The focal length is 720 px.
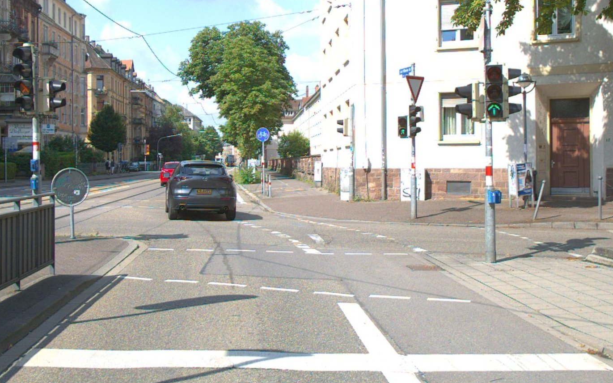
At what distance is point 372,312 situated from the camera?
7.82m

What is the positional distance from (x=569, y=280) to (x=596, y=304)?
1.52 meters

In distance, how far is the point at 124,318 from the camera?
713cm

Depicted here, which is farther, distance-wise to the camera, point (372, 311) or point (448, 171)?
point (448, 171)

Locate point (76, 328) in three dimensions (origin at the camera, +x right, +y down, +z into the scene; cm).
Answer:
(-213, 120, 662)

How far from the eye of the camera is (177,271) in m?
10.2

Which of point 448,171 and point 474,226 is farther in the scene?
point 448,171

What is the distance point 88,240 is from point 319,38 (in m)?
25.4

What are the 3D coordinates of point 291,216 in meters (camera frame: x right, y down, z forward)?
(-0.44, 0.70, 21.49)

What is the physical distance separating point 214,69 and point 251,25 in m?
6.28

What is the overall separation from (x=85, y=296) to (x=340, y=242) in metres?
7.18

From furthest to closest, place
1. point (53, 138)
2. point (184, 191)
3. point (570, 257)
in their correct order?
1. point (53, 138)
2. point (184, 191)
3. point (570, 257)

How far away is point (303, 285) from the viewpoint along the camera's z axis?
9.42 metres

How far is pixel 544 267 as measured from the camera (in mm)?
10987

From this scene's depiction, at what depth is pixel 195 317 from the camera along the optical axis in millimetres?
7254

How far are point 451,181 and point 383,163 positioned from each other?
2.31 m

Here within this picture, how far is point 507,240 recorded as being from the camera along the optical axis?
47.1 ft

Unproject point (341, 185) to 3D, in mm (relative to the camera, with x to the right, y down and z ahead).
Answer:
(1254, -209, 26134)

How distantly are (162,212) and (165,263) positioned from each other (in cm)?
1078

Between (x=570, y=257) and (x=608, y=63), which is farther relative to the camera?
(x=608, y=63)

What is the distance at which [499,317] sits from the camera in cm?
762

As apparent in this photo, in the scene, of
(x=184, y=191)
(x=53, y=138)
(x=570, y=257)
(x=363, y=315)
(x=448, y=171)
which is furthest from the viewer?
(x=53, y=138)

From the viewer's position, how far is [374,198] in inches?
986
